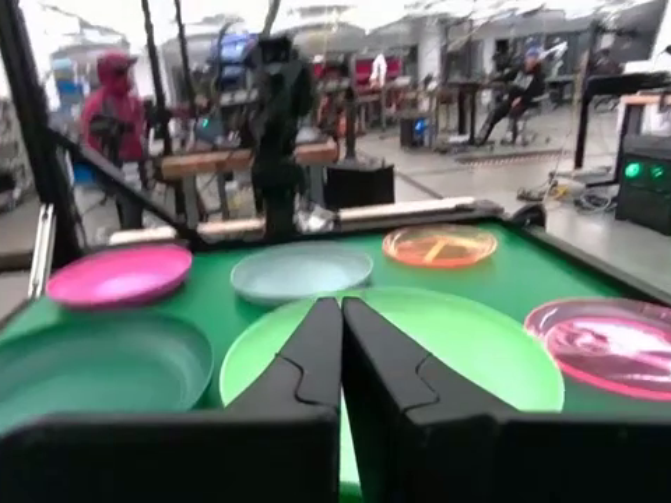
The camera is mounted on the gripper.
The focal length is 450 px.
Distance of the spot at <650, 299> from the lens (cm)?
48.9 cm.
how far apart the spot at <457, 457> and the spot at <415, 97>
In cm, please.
514.5 cm.
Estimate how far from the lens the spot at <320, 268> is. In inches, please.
24.4 in.
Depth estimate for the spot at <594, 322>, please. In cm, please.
45.2 cm.
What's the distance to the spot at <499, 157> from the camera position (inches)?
196.6 in.
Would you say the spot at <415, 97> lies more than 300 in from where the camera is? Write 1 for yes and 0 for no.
0
